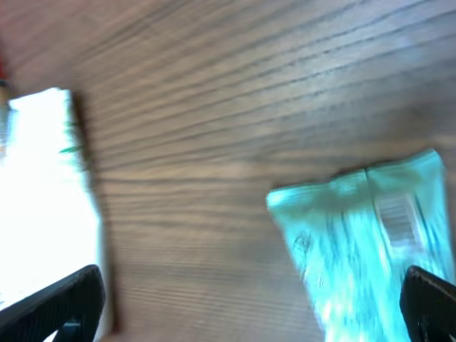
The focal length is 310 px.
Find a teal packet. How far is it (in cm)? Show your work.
Pixel: (369, 247)
Edges: (300, 275), (450, 237)
Apparent size = √((450 - 300)² + (275 - 237)²) = 155 px
Physical size ≈ 7.7 cm
Distance from the camera = focal length · physical size / apparent size = 310 · 7.7 / 155 = 15.4 cm
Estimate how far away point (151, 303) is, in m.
0.238
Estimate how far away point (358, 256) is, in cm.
15.5
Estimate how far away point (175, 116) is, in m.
0.192
